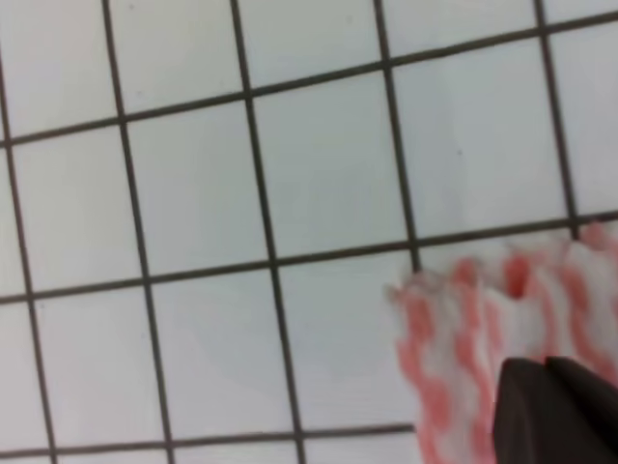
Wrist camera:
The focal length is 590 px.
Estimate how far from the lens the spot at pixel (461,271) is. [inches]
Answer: 6.0 inches
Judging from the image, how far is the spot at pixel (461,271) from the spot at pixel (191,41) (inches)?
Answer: 4.0 inches
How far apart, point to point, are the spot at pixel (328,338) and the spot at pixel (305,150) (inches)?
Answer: 2.1 inches
